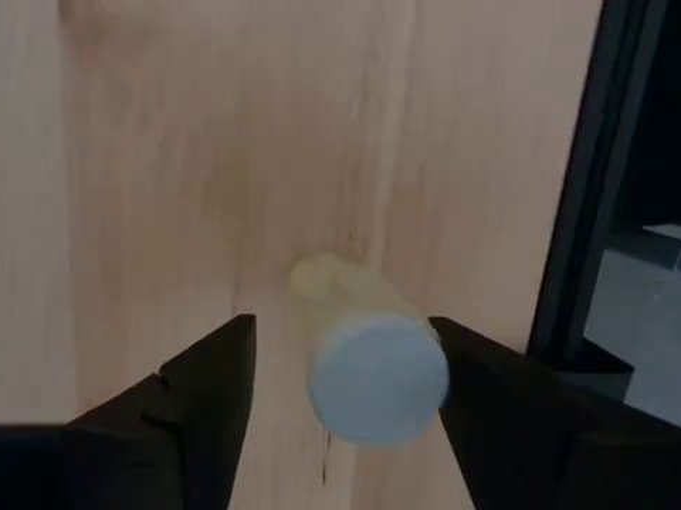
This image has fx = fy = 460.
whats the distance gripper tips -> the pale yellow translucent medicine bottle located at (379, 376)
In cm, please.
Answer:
Roughly 2.4 cm.
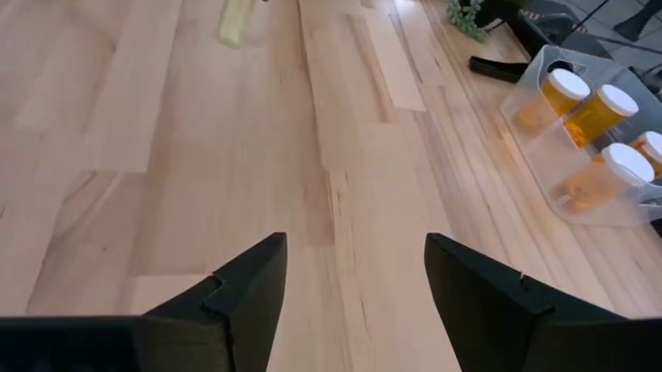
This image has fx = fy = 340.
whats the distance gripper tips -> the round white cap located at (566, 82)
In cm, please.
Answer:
Roughly 37.9 cm.
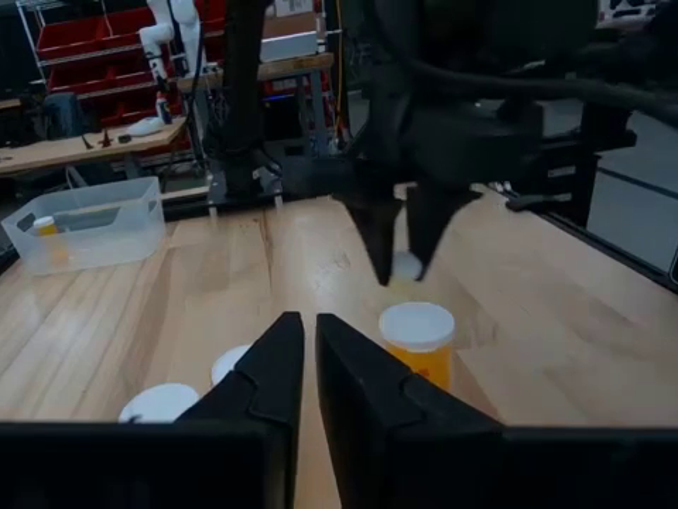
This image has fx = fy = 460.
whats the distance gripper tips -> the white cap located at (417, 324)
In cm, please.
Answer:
Roughly 19.6 cm.
